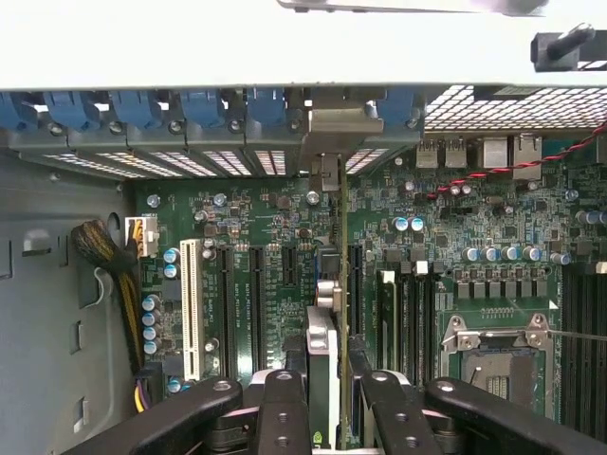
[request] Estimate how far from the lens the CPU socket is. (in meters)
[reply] 0.243 m.
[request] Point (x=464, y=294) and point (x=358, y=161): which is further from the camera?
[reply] Point (x=464, y=294).
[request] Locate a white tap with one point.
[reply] Not found.
